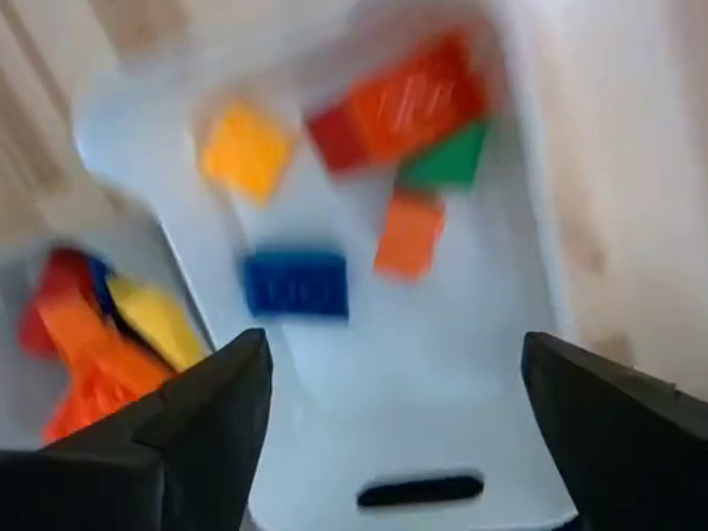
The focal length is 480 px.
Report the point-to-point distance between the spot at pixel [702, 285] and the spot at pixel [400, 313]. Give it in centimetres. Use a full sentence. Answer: Measured in 3D, the distance from the spot at pixel [702, 285] to the spot at pixel [400, 313] is 14.3 cm.
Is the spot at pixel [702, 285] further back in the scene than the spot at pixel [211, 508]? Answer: yep
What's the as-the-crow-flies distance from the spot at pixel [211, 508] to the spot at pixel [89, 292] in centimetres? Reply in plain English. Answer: Straight-line distance, the spot at pixel [211, 508] to the spot at pixel [89, 292]: 16.8 cm.
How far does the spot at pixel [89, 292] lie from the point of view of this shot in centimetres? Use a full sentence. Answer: From the viewpoint of this photo, the spot at pixel [89, 292] is 21.2 cm away.
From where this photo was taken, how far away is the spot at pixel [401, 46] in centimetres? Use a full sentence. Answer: Judging by eye, the spot at pixel [401, 46] is 20.6 cm from the camera.
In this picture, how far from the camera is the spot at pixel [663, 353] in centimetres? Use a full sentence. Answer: The z-distance from the camera to the spot at pixel [663, 353] is 23.5 cm.
